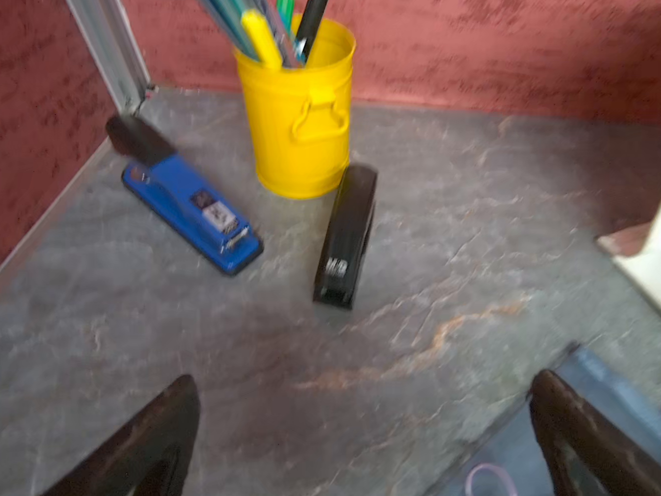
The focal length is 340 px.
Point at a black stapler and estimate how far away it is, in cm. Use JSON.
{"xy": [346, 234], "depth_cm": 23.7}
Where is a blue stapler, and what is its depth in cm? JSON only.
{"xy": [193, 213], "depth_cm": 23.6}
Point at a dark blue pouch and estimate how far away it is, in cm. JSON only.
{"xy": [626, 400], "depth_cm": 21.5}
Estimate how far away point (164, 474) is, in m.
0.08
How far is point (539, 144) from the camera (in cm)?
39.4
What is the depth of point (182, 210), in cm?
24.2
